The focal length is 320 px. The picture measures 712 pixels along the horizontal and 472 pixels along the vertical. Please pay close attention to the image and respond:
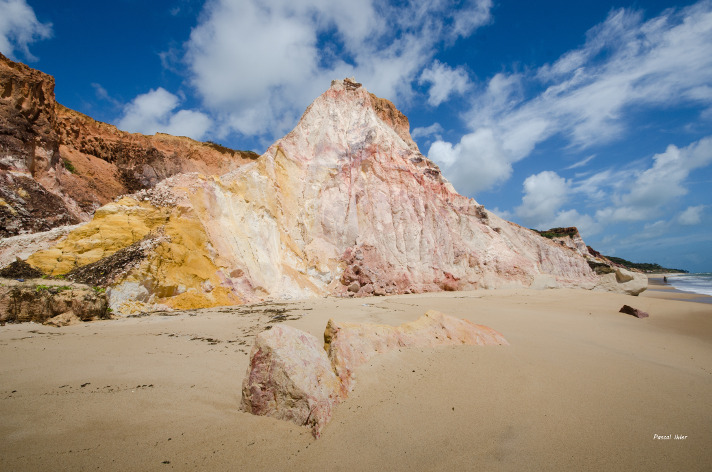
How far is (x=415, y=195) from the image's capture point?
19.7 m

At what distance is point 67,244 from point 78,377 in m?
8.83

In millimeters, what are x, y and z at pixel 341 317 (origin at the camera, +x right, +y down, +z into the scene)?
(-330, 1891, 7611)

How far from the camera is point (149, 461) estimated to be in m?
2.11

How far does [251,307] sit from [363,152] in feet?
42.1

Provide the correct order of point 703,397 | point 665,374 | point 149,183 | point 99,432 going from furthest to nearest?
point 149,183, point 665,374, point 703,397, point 99,432

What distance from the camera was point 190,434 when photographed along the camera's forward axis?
244 cm

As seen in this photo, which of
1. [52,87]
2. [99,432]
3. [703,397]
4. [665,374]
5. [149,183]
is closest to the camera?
[99,432]

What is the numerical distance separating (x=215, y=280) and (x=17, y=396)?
8306 millimetres

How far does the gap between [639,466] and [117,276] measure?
10.8 m

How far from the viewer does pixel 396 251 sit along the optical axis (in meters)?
17.7

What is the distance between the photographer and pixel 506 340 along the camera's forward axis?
5.41 meters

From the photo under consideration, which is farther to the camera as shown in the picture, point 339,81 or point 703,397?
point 339,81

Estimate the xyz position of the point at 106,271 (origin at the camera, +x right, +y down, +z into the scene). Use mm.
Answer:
(-6832, 951, 8947)

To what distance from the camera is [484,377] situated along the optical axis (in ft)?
12.0

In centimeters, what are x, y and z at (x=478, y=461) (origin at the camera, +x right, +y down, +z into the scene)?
(87, 160, 233)

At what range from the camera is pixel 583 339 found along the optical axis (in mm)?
6201

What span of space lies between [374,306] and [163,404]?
741 cm

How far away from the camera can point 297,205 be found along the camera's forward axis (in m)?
17.3

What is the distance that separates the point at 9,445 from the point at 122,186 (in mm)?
25926

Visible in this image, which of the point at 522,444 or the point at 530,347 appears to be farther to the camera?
the point at 530,347

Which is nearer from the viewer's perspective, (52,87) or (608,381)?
(608,381)

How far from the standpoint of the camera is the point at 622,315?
996 centimetres
